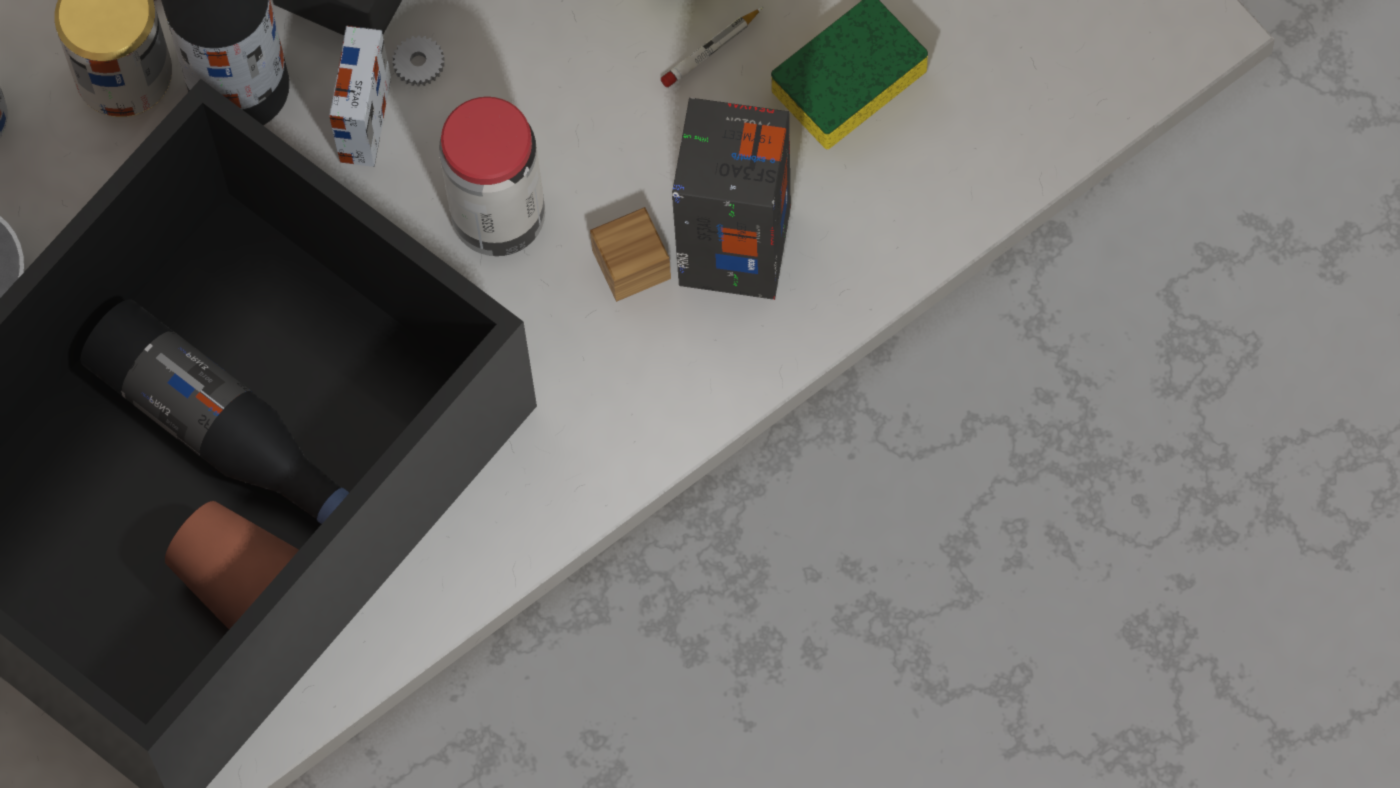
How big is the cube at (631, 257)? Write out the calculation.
Real size ~ 5.7 cm
Edges: (615, 219), (645, 289)
Apparent size = sqrt((645 - 615)**2 + (289 - 219)**2) = 76 px
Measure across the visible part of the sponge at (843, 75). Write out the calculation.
Real size ~ 10.7 cm
Edges: (793, 115), (904, 27)
Apparent size = sqrt((904 - 793)**2 + (115 - 27)**2) = 142 px
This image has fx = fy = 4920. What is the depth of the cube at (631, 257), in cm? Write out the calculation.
Depth = focal length * real size / apparent size = 4920 * 5.7 / 76 = 369.0 cm
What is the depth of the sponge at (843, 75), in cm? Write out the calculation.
Depth = focal length * real size / apparent size = 4920 * 10.7 / 142 = 370.7 cm
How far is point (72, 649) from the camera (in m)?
3.542
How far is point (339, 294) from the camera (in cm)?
363.4
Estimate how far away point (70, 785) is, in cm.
351.0
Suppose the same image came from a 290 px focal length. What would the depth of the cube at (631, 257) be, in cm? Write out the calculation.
Depth = focal length * real size / apparent size = 290 * 5.7 / 76 = 21.8 cm
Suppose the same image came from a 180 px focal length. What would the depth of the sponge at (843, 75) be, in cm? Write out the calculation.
Depth = focal length * real size / apparent size = 180 * 10.7 / 142 = 13.6 cm
